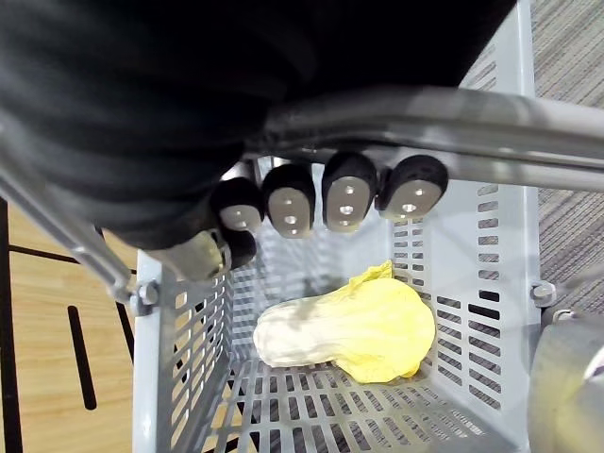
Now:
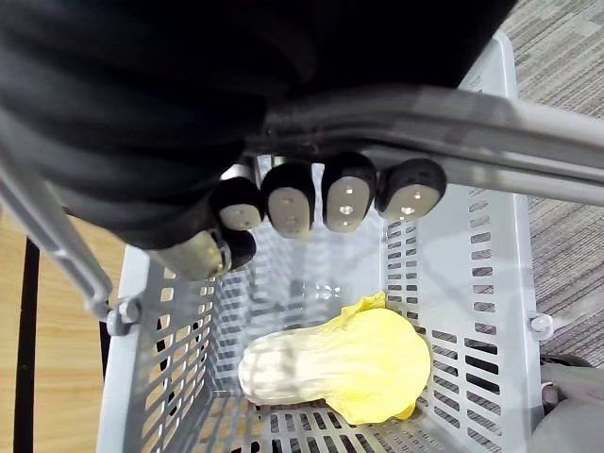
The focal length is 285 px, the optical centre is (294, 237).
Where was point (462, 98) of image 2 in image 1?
on the gripper
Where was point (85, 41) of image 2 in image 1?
on the gripper
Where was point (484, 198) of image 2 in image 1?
hidden
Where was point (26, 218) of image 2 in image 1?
on the gripper
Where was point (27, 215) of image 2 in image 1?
on the gripper
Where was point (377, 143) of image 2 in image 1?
on the gripper
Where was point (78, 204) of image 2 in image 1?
on the gripper
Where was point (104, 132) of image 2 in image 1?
on the gripper
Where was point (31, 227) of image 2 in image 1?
on the gripper
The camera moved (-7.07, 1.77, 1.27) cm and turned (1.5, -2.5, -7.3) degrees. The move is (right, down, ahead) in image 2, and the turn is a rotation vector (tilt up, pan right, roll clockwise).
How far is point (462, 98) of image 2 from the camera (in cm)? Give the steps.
Match in image 1: it moves with the camera, so can't triangulate
Estimated depth: about 6.8 cm
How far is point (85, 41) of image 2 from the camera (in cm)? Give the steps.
Match in image 1: it moves with the camera, so can't triangulate
Estimated depth: about 3.9 cm
